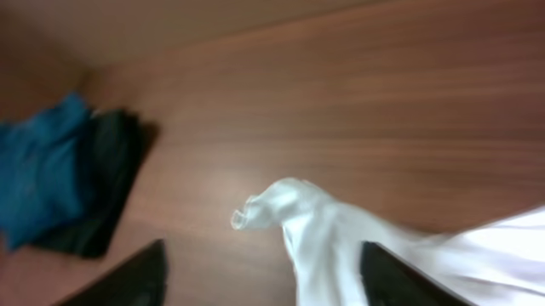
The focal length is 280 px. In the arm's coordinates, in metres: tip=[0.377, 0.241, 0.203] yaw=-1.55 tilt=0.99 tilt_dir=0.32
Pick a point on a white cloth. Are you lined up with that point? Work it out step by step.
White cloth: at (485, 262)
Where the gripper would land if lowered vertically: (361, 285)
Gap right in the image: about 0.105 m
Gap up in the image: about 0.016 m
Image right, in the arm's axes = (cos(yaw), sin(yaw)) = (cos(-1.55), sin(-1.55)) = (0.021, -1.000)
Image up, in the arm's axes = (-sin(yaw), cos(yaw)) = (1.000, 0.021)
Move = gap right * image right + gap up * image up = 0.105 * (0.021, -1.000) + 0.016 * (1.000, 0.021) = (0.018, -0.105) m
Target = tip + move = (0.377, 0.241) + (0.018, -0.105) = (0.395, 0.136) m
Length of the move = sqrt(0.018^2 + (-0.105)^2) = 0.107 m
Lined up (within 0.02 m)? 0.107 >= 0.02, so no
